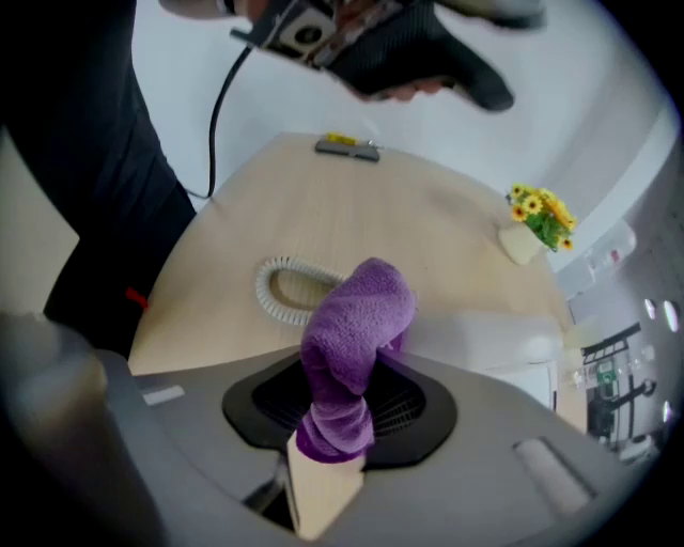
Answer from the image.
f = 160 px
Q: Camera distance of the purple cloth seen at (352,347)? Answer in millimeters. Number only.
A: 76
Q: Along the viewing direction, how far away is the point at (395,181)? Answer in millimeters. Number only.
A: 343
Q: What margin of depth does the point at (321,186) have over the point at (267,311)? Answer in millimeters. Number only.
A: 128
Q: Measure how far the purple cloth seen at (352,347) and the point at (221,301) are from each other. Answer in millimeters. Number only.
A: 162
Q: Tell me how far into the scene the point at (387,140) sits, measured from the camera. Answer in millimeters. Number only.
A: 462
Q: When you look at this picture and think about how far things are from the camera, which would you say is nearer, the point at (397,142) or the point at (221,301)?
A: point at (221,301)
